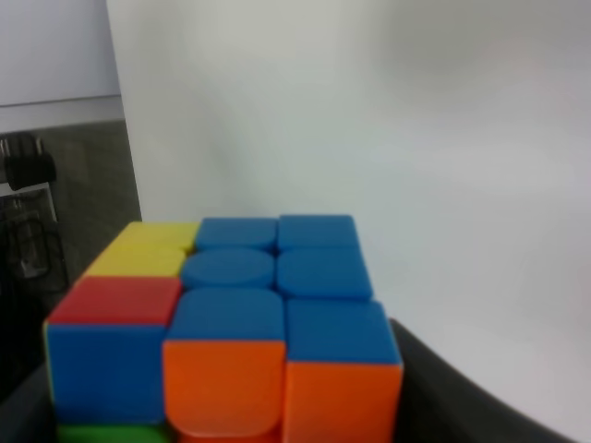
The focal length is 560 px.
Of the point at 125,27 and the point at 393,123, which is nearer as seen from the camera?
the point at 393,123

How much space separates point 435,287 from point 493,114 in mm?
121

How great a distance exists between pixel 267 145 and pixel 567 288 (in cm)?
28.5

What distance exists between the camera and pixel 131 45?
0.66 meters

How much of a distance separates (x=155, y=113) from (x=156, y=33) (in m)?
0.10

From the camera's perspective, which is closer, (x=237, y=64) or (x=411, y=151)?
(x=411, y=151)

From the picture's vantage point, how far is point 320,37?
0.40 m

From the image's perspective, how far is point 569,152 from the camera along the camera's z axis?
273mm

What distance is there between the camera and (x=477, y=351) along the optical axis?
1.167 ft

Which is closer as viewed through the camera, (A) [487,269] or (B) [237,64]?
(A) [487,269]

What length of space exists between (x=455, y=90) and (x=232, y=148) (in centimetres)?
27.5

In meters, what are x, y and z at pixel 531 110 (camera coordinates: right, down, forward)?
(0.115, -0.061, 0.285)

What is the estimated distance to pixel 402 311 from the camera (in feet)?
1.34

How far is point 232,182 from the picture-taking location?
0.57m

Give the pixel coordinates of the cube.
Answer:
(232, 315)

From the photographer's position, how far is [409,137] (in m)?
0.36

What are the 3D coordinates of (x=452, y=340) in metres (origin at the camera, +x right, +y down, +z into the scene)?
(0.099, 0.070, 0.371)

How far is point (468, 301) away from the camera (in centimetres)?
35.1
